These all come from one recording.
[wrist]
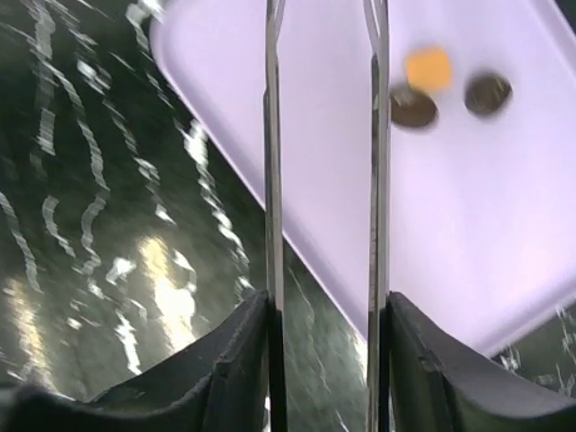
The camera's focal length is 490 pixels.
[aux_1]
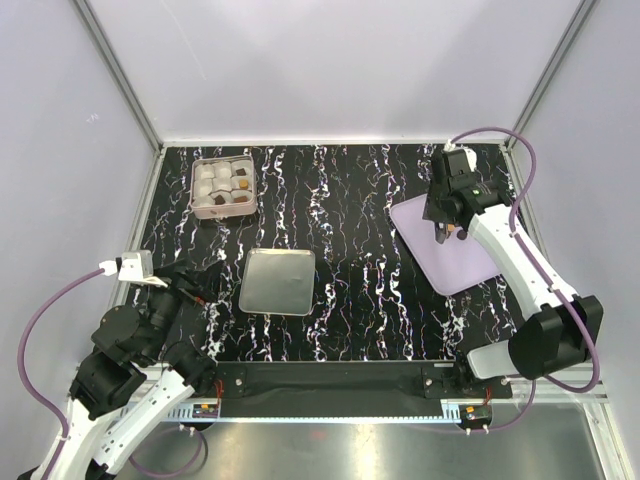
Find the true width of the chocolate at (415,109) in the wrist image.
2.8 centimeters
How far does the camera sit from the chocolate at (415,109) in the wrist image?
30.5 centimeters
